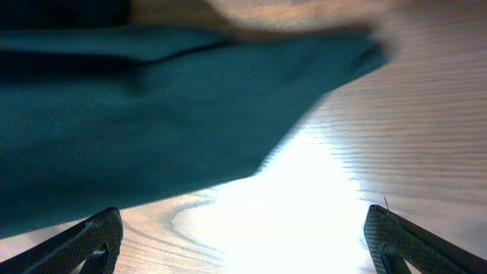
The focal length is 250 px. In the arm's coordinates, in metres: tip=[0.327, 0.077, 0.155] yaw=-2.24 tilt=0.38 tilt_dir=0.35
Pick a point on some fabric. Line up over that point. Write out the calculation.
Fabric: at (149, 110)
Where the gripper would land: (295, 134)
Offset right in the image ≈ -0.149 m
Offset up in the image ≈ 0.021 m
Image right, in the arm's axes = (cos(yaw), sin(yaw)) = (cos(-2.24), sin(-2.24)) = (-0.620, -0.784)
Image up, in the arm's axes = (-sin(yaw), cos(yaw)) = (0.784, -0.620)
Move = offset right × image right + offset up × image up = -0.149 × (-0.620, -0.784) + 0.021 × (0.784, -0.620) = (0.109, 0.104) m
New position = tip + move = (0.327, 0.077) + (0.109, 0.104) = (0.436, 0.181) m
Length of the move = √(0.109² + 0.104²) = 0.151 m
Lined up before moving (within 0.02 m)? 0.151 ≥ 0.02, so no
